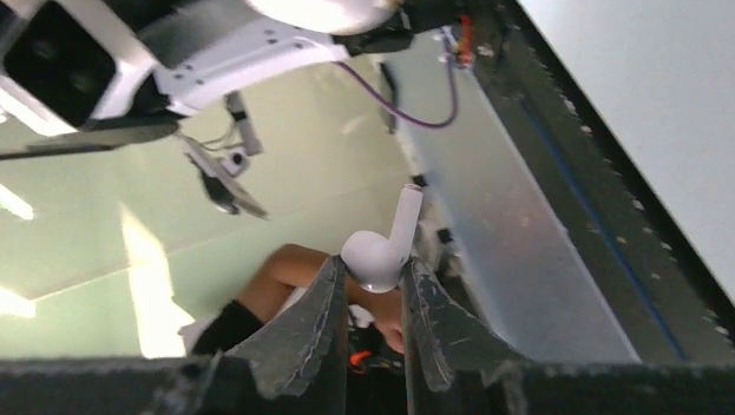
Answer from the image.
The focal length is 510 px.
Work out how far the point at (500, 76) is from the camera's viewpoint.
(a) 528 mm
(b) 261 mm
(a)
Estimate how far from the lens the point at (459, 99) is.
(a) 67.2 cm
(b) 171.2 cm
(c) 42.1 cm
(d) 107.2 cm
(a)
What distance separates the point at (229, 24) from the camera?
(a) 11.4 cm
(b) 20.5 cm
(b)
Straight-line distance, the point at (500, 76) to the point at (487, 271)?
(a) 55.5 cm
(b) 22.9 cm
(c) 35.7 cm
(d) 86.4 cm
(c)
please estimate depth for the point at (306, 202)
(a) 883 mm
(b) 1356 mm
(b)
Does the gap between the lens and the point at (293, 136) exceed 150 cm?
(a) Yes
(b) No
(b)
